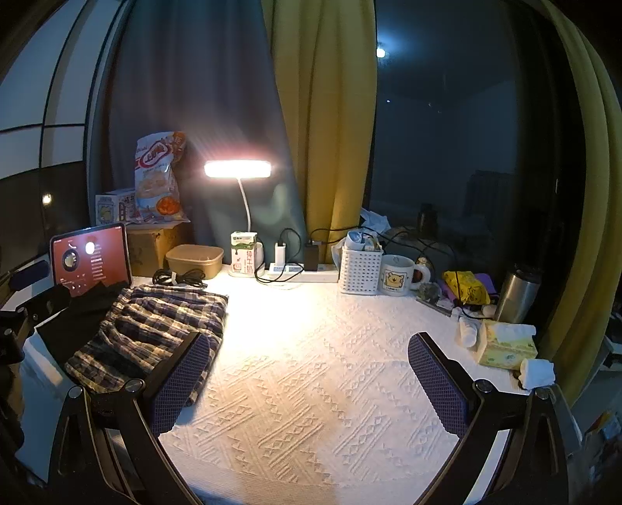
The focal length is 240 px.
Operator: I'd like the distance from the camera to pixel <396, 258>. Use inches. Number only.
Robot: 24.2
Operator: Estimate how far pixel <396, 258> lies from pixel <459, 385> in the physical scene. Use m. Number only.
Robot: 0.586
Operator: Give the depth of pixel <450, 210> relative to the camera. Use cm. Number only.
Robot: 67.1
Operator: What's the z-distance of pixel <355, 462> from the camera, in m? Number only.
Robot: 0.205
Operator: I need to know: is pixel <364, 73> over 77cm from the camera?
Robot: nope
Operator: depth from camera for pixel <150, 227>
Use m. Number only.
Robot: 0.553
